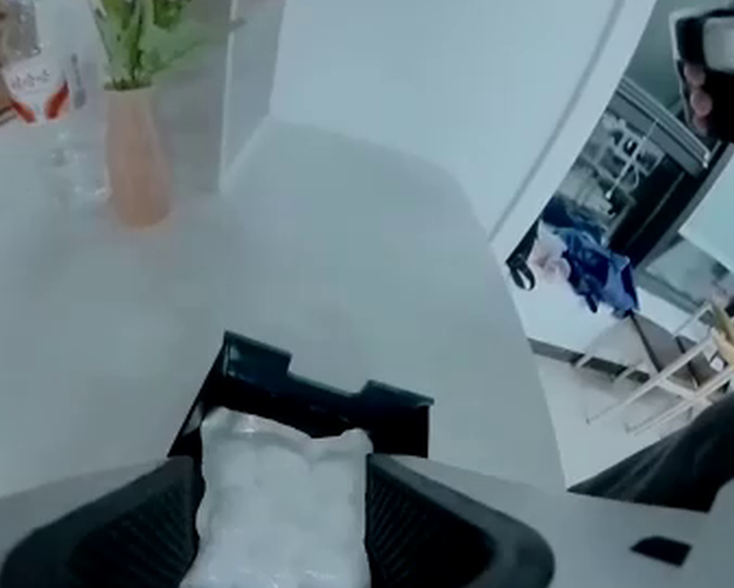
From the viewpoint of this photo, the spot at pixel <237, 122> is 37.9 cm away.
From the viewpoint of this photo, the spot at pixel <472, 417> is 26.4 cm away.
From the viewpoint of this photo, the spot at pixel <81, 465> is 12.6 cm away.
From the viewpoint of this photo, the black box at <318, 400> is 19.5 cm away.
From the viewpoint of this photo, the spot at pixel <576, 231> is 144.2 cm away.
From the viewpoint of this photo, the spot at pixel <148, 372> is 18.2 cm away.
